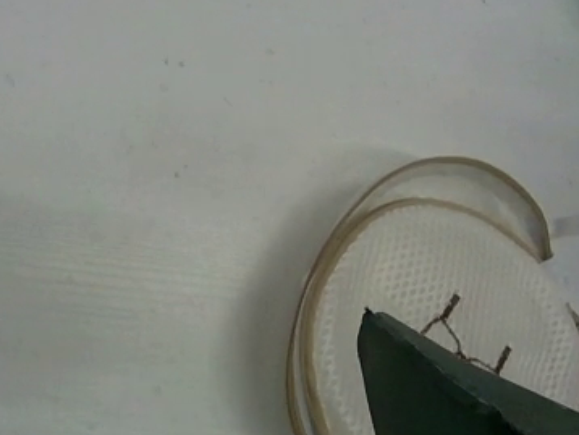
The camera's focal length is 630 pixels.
<question>Of pixel (157, 190) and pixel (479, 160), which one is farther from the camera?</question>
<answer>Pixel (479, 160)</answer>
<question>Is it more than 8 inches from the camera to pixel (578, 188)?</question>
<answer>Yes</answer>
<question>Tell me how far into the scene pixel (560, 178) sits, measured from the camera. A rough figure will do. Say it as you would aloud.</question>
<answer>Seventeen inches</answer>
<question>What's the spatial distance between pixel (355, 168) and pixel (578, 188)? A rough figure will do. Say it as you would aloud.</question>
<answer>Seven inches</answer>
<question>Range to pixel (355, 168)? A rough figure will do. Say it as you would aloud.</question>
<answer>Fourteen inches</answer>
